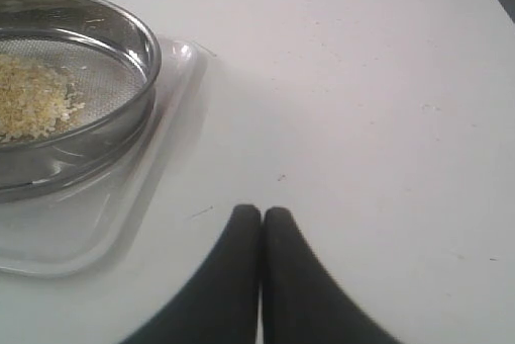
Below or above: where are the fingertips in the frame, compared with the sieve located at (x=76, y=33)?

Below

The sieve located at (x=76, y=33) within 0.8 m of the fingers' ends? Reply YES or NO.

YES

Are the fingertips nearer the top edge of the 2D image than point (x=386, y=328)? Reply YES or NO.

YES

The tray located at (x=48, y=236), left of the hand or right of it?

Left

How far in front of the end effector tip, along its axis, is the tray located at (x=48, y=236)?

About 0.150 m

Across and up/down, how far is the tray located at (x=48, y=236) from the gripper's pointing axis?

Left 0.123 m / down 0.098 m

